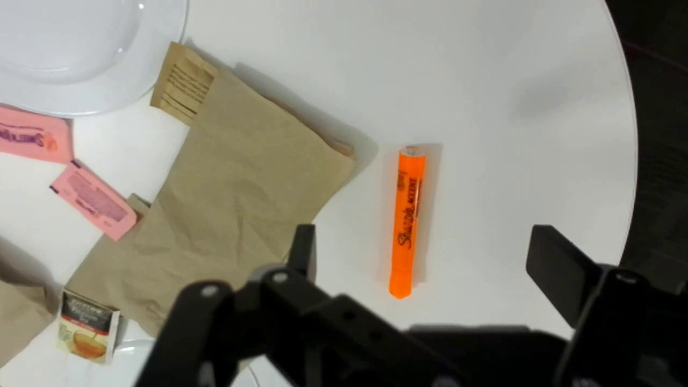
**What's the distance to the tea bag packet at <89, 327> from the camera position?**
~333 millimetres.

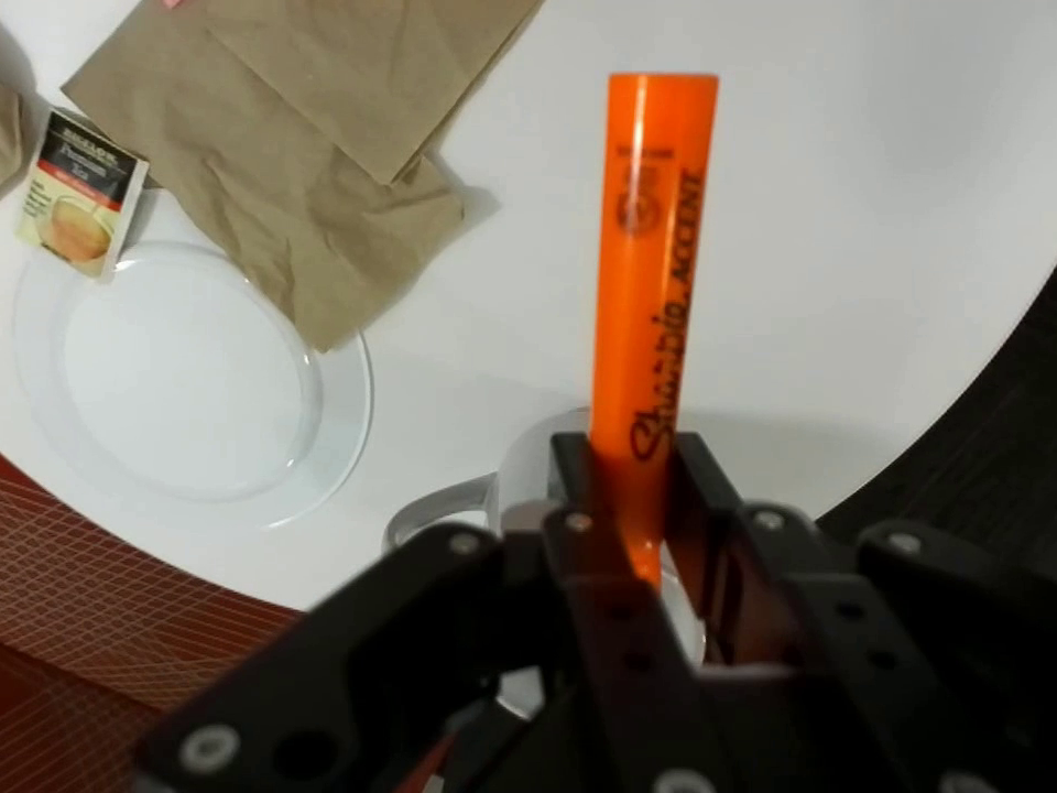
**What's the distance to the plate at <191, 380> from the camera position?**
~405 millimetres.

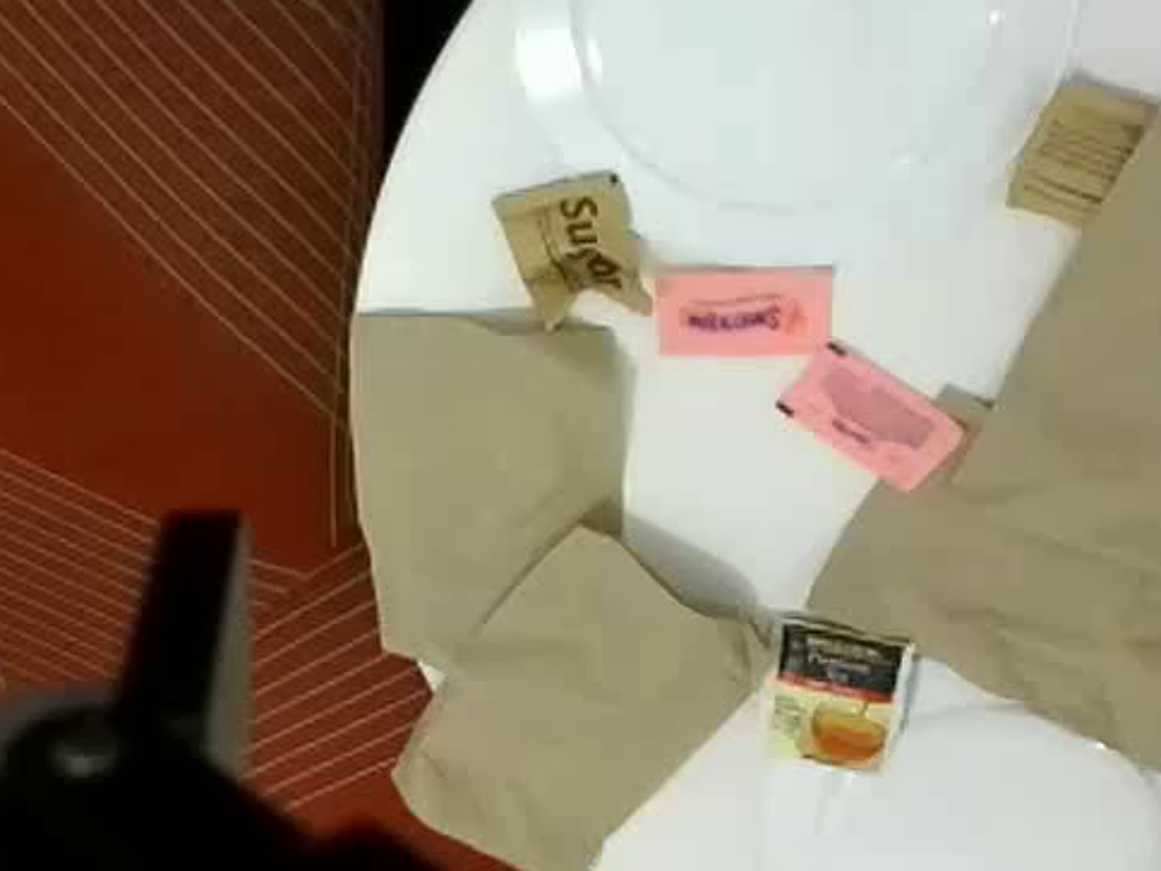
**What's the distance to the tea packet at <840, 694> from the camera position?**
~700 millimetres.

